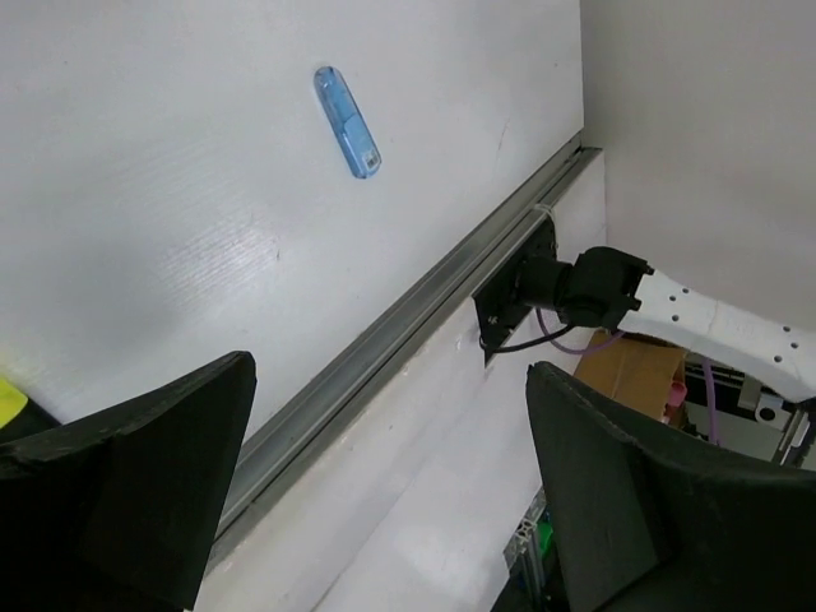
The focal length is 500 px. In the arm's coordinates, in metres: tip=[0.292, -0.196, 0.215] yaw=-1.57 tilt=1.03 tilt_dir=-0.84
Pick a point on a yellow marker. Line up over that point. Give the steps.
Yellow marker: at (13, 400)
Where the gripper would land: (111, 276)
Offset right in the picture ≈ -0.056 m
Offset up in the picture ≈ -0.051 m
Picture right, in the arm's axes = (cos(yaw), sin(yaw)) = (cos(-1.57), sin(-1.57)) = (0.001, -1.000)
Picture up, in the arm's axes = (-sin(yaw), cos(yaw)) = (1.000, 0.001)
Move = offset right × picture right + offset up × picture up = -0.056 × (0.001, -1.000) + (-0.051) × (1.000, 0.001) = (-0.051, 0.056) m
Goal = tip + move = (0.292, -0.196) + (-0.051, 0.056) = (0.241, -0.140) m
Length of the move = √((-0.051)² + 0.056²) = 0.076 m
Lined up before moving (within 0.02 m)? 0.076 ≥ 0.02, so no
